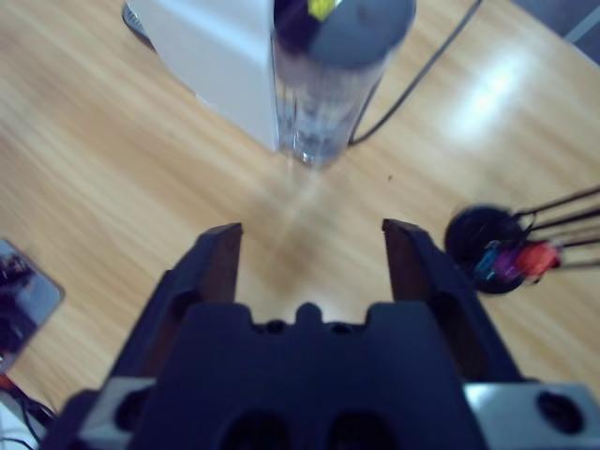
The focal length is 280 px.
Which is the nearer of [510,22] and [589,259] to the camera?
[589,259]

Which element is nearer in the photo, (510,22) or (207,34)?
(207,34)

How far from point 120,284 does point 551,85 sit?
0.622m

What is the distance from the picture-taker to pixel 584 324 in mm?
342

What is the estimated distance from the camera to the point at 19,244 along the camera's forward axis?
0.306m

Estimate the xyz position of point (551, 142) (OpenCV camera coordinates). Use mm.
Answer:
(332, -131, 372)

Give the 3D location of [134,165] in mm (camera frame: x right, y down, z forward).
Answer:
(-205, -86, 328)

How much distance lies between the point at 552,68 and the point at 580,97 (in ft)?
0.188

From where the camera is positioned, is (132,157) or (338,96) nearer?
(338,96)

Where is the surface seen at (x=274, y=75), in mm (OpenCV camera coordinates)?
(-26, -128, 218)

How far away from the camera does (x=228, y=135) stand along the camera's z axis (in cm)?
34.2

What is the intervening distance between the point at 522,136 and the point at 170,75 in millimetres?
467

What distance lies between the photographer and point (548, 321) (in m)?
0.340

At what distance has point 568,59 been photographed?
15.53 inches

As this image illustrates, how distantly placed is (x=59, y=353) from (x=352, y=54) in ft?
1.313

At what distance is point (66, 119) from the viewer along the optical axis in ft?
1.084

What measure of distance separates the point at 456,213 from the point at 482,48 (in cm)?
24.6

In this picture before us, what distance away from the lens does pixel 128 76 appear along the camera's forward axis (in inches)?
13.53

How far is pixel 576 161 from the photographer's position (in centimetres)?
37.1

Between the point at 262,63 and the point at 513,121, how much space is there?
1.167ft

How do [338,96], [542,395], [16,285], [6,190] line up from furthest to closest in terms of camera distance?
[6,190] > [16,285] > [338,96] > [542,395]

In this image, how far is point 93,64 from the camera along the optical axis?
34.3 centimetres

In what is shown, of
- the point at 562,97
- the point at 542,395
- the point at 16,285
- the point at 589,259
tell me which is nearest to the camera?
the point at 542,395
